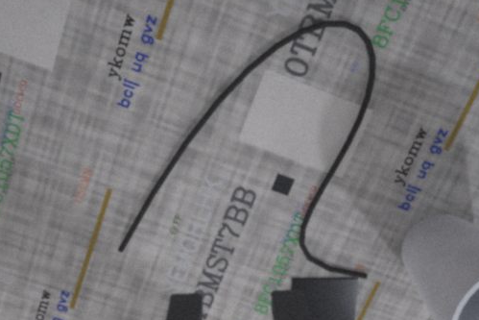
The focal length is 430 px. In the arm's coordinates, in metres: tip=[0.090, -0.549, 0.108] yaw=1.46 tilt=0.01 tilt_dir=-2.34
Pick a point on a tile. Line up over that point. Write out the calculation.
Tile: at (330, 304)
Where the gripper would land: (230, 157)
Gap right in the picture ≈ 0.079 m
Gap up in the picture ≈ -0.124 m
Picture right, in the arm's axes = (cos(yaw), sin(yaw)) = (cos(1.46), sin(1.46)) = (0.111, 0.994)
Picture up, in the arm's axes = (-sin(yaw), cos(yaw)) = (-0.994, 0.111)
Move = gap right × picture right + gap up × picture up = 0.079 × (0.111, 0.994) + (-0.124) × (-0.994, 0.111) = (0.132, 0.065) m
Target = tip + move = (0.090, -0.549) + (0.132, 0.065) = (0.222, -0.484) m
Length of the move = √(0.132² + 0.065²) = 0.147 m
Lined up before the move (within 0.02 m)? 0.147 ≥ 0.02, so no
